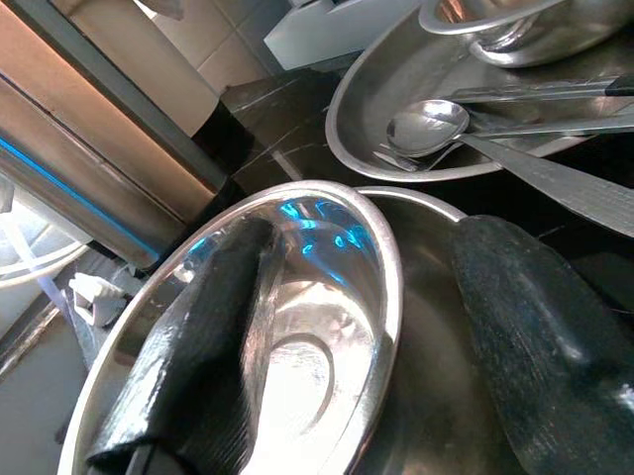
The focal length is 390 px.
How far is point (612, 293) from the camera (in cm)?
12.2
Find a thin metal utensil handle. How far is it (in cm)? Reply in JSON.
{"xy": [604, 202], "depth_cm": 10.2}
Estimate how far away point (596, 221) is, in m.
0.10
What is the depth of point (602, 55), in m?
0.17
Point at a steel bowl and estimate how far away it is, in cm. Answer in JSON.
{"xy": [507, 34], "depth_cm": 17.7}
